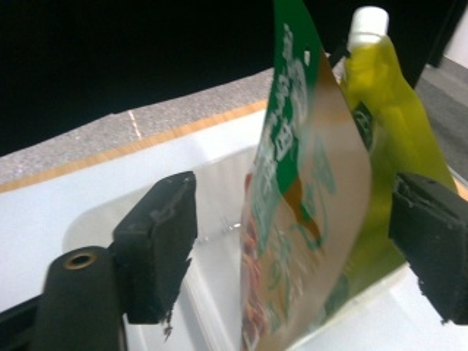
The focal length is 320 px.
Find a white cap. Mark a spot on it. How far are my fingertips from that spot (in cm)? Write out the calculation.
Where the fingertips would meet: pixel (292, 193), depth ≈ 11.2 cm
White cap: pixel (366, 18), depth ≈ 17.1 cm
Forward = object depth - fingertip depth = 17.1 - 11.2 = 5.9 cm
Right of the fingertips ≈ 4.5 cm
Down from the fingertips ≈ -9.1 cm
Distance = √(forward² + right² + down²) = √(5.9² + 4.5² + (-9.1)²) = 11.7 cm
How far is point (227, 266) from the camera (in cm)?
30.1
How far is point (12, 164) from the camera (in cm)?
124.4
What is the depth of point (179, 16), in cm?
108.6
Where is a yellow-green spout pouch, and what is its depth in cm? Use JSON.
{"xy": [382, 110], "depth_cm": 14.9}
